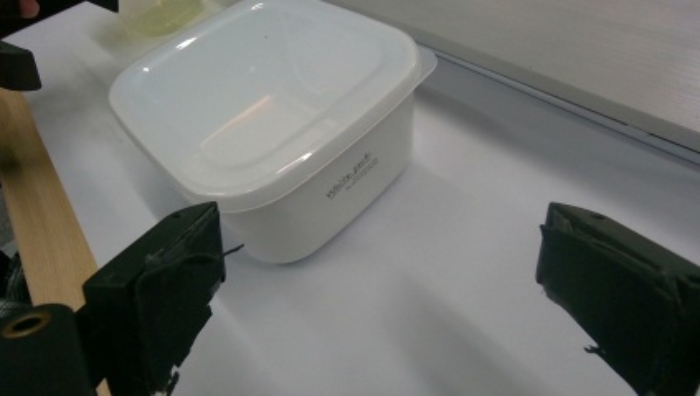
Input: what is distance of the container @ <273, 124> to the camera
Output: 14 centimeters
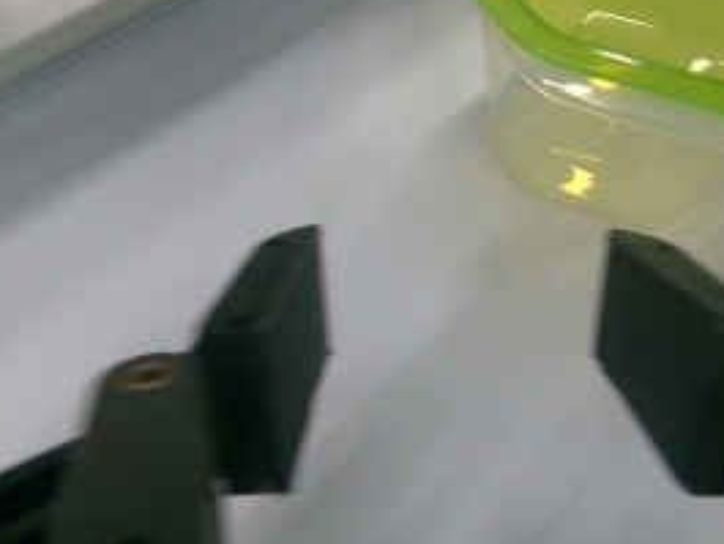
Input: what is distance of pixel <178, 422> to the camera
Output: 7 centimeters
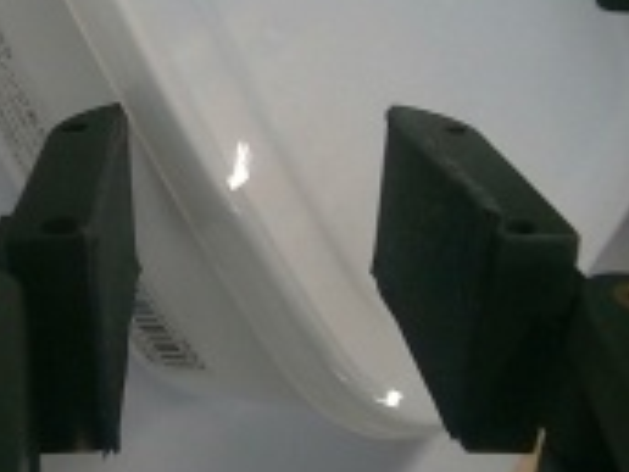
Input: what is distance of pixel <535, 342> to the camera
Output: 8 centimeters
